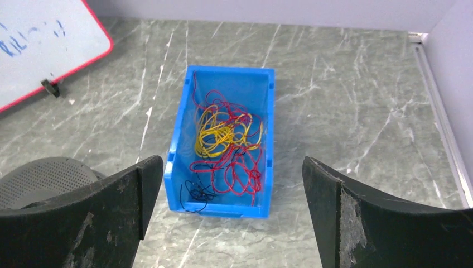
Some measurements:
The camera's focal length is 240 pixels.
Along the gripper's pointing direction, the blue bin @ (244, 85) lies ahead of the fingertips by 26.6 centimeters.
Relative to my fingers, the blue bin is on my right.
